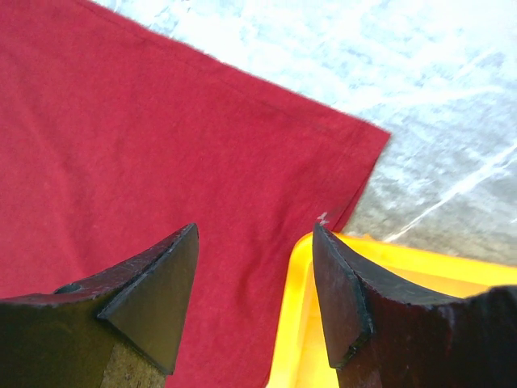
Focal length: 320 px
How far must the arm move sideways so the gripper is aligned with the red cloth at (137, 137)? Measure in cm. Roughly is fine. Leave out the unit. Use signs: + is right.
-10
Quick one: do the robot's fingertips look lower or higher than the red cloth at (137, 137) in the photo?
lower
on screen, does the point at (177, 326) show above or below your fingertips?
below
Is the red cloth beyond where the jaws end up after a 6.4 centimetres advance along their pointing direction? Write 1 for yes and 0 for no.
1
